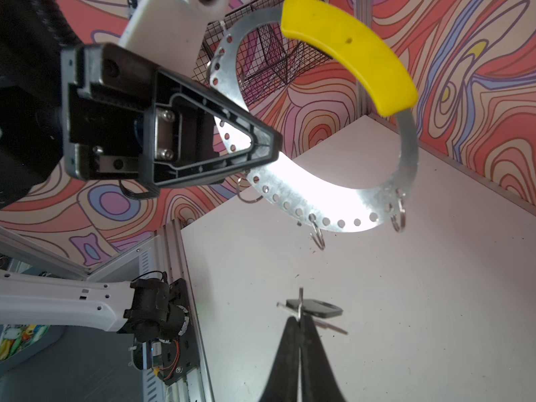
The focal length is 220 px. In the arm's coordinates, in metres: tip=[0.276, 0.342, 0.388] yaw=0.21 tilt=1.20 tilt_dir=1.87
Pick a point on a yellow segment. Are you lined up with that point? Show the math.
Yellow segment: pixel (319, 24)
Going straight down, the gripper lands at: (345, 388)
Offset right in the image ~ 0.029 m (measured parallel to the ground, though from here the point appears left of the landing spot)
Offset up in the image ~ 0.106 m
Image right, in the arm's axes = (cos(yaw), sin(yaw)) = (cos(0.21), sin(0.21)) = (0.978, 0.208)
Image up, in the arm's axes = (-sin(yaw), cos(yaw)) = (-0.208, 0.978)
Move = offset right * image right + offset up * image up = 0.029 * (0.978, 0.208) + 0.106 * (-0.208, 0.978) = (0.006, 0.110) m
Target = tip + move = (0.276, 0.342) + (0.006, 0.110) = (0.282, 0.452) m
Length of the move = sqrt(0.006**2 + 0.110**2) = 0.110 m
Lined up (within 0.02 m)? 0.110 >= 0.02, so no
